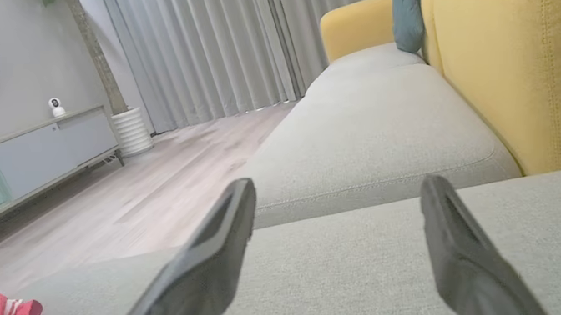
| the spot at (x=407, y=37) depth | 181 cm |
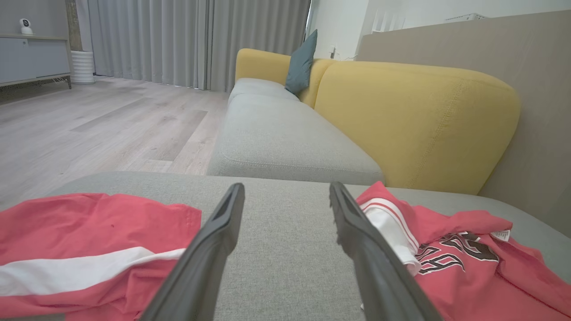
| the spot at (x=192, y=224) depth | 26 cm |
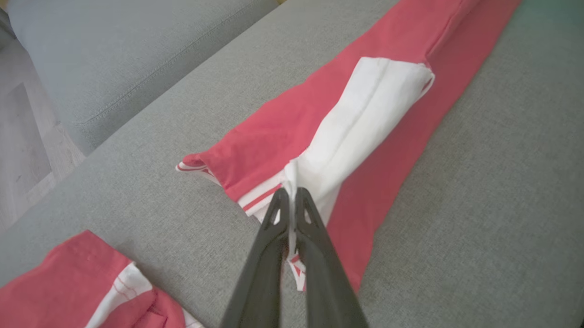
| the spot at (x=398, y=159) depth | 18 cm |
